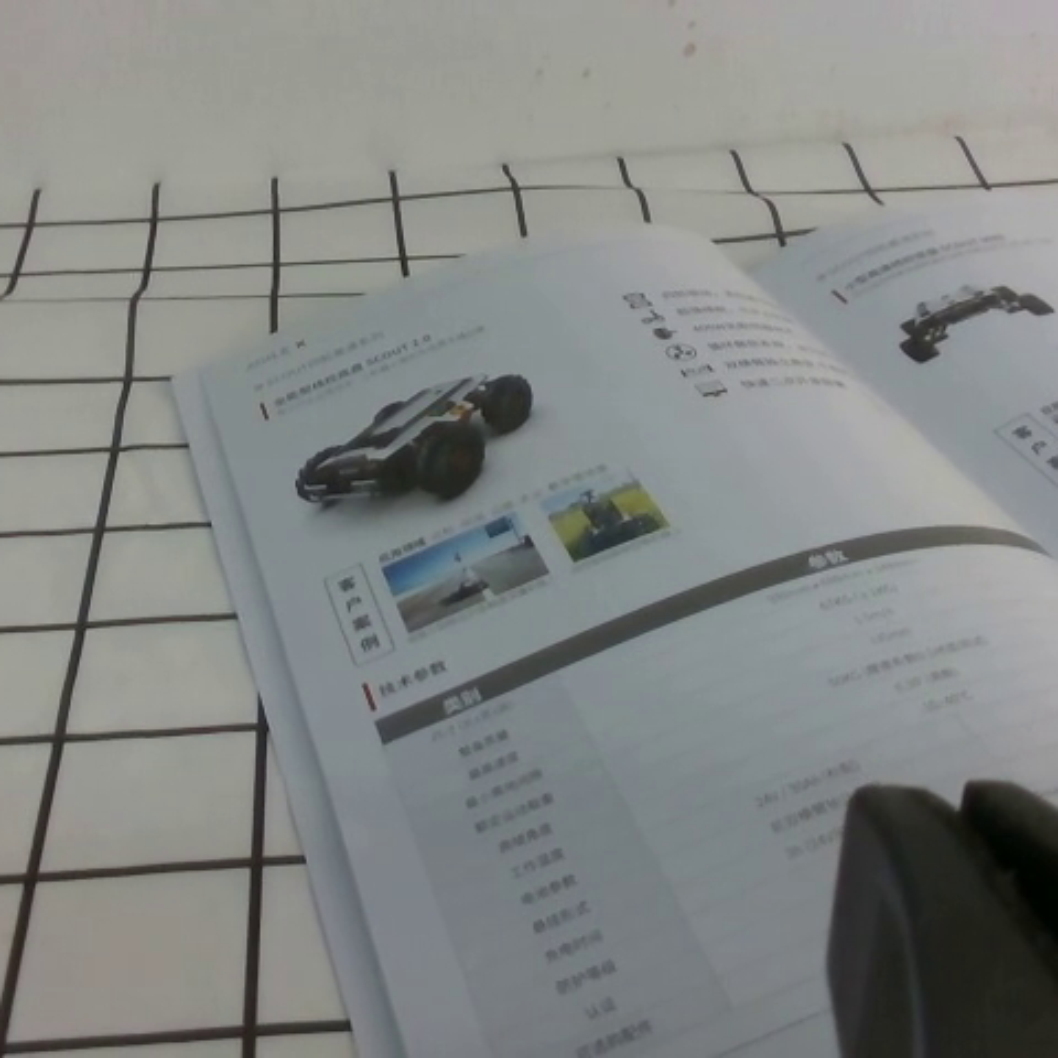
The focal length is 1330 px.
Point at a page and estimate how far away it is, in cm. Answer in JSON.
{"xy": [607, 644], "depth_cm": 32.2}
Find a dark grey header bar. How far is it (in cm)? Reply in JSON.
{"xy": [880, 545], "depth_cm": 33.5}
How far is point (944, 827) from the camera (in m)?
0.100
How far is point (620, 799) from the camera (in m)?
0.291
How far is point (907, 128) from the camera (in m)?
0.607
